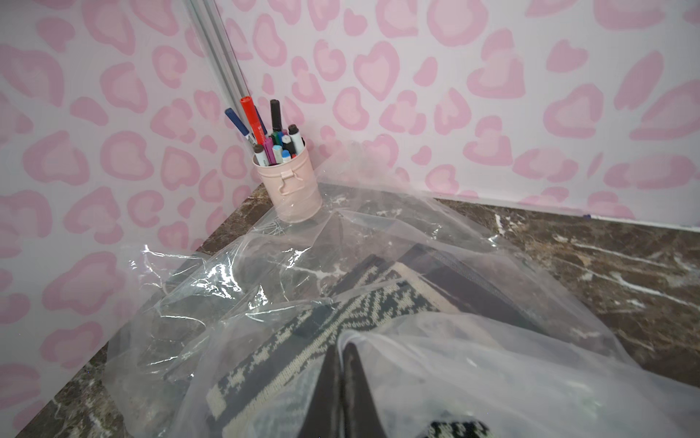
The z-distance from the camera to the spot at pixel (109, 361) is 32.9 cm.
The spot at pixel (85, 112) sits 33.5 cm from the camera.
Along the camera's viewing axis, the spot at pixel (170, 131) is 42.7 cm out.
The additional distance from the camera to the spot at pixel (387, 124), beyond the spot at pixel (311, 384), is 22.7 cm.
The spot at pixel (400, 169) has a depth from the camera of 46.8 cm.
The range from the camera to the spot at pixel (148, 393) is 29.0 cm.
The estimated distance from the spot at pixel (109, 361) to the spot at pixel (311, 384) is 32.0 cm.
